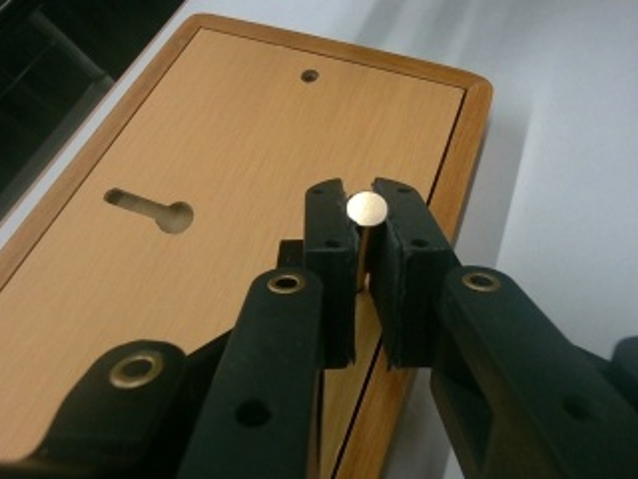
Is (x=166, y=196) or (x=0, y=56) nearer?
(x=166, y=196)

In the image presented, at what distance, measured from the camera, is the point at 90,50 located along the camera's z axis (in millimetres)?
1741

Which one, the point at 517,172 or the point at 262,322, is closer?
the point at 262,322

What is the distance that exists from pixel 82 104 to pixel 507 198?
1847 mm

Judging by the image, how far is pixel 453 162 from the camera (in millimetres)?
127

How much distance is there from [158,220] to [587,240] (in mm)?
118

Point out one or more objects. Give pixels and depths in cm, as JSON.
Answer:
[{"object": "brass pin", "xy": [365, 208], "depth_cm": 9.3}]

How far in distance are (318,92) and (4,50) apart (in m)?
1.777

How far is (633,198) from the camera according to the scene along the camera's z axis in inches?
4.55

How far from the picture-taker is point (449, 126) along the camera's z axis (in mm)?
134

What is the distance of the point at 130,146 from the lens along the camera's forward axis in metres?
0.138

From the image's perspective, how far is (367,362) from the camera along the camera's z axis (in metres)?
0.106

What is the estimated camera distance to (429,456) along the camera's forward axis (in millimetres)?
106

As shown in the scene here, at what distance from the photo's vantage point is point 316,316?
6.6cm

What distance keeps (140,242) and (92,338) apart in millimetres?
27

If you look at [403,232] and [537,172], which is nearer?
[403,232]

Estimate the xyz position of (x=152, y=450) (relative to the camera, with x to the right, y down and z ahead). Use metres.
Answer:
(-0.019, 0.024, 0.050)

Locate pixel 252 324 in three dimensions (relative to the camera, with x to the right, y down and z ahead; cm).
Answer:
(-1.0, 1.3, 6.5)
